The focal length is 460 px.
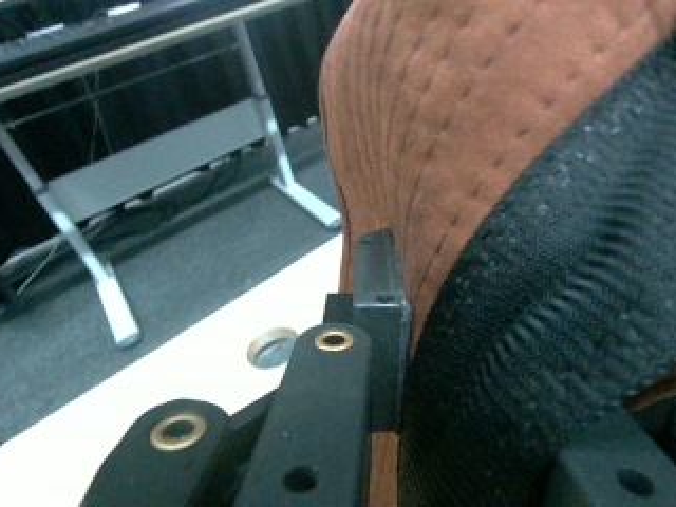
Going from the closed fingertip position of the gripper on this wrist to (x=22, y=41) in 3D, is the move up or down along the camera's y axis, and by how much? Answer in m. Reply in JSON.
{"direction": "up", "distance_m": 0.510}

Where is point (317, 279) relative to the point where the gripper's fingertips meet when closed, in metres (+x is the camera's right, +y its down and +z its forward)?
(-0.035, 0.020, 0.364)

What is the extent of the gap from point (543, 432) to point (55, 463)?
42.7 centimetres

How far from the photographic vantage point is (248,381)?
1.286ft

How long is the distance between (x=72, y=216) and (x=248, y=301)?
129.3cm

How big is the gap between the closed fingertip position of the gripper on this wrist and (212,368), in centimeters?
33.8

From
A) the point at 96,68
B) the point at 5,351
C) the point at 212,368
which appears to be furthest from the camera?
the point at 5,351

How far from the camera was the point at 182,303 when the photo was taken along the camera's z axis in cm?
145.6

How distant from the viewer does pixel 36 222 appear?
5.688 ft

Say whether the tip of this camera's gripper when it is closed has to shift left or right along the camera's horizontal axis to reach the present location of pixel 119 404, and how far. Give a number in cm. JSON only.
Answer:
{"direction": "left", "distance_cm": 20.4}

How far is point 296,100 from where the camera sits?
7.307 feet

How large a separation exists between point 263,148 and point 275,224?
0.66 m

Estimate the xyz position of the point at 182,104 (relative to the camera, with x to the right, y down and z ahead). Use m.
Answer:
(-0.609, -0.587, 1.835)

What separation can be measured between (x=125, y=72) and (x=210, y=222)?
23.77 inches

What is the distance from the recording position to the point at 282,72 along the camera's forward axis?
212.2 cm

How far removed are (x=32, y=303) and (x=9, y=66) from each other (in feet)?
3.46

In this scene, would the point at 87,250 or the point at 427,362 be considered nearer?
the point at 427,362

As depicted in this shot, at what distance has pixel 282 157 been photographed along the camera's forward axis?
5.704ft

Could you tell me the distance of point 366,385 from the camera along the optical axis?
68mm

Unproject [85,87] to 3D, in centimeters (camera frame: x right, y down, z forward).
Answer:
(-85.7, -56.5, 159.9)

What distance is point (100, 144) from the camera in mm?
1702

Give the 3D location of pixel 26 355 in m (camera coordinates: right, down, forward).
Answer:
(-0.931, 0.307, 1.413)

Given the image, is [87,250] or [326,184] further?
[326,184]

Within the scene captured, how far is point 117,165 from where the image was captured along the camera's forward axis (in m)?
1.52

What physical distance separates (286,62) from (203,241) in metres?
0.96

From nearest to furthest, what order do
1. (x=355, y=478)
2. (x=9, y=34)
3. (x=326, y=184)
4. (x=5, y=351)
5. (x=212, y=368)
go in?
(x=355, y=478) < (x=212, y=368) < (x=9, y=34) < (x=5, y=351) < (x=326, y=184)

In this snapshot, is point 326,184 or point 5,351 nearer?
point 5,351
